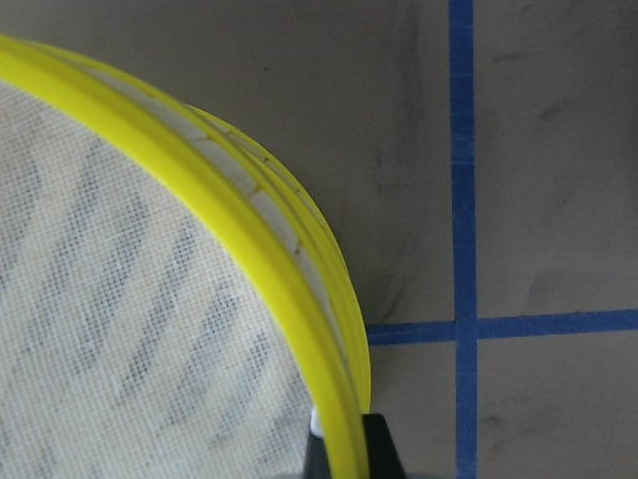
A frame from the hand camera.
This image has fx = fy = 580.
Query: Tell me how far into the scene the point at (190, 126) sits, measured from the camera.
Result: 0.125 m
Query: Along the viewing direction, how far away is the point at (265, 191)?
Result: 0.133 m
Query: What distance separates the point at (352, 428) from the camera?
Result: 0.122 m
Query: The point at (576, 386) and the point at (222, 280): which of them is farther from the lens?
Result: the point at (576, 386)
Query: Estimate the camera's range to the point at (542, 266).
Result: 0.262 m
Query: Estimate the distance between the camera and the point at (460, 122).
Result: 0.248 m
Query: Calculate the distance from the point at (352, 428) to the point at (222, 280).
Result: 0.049 m
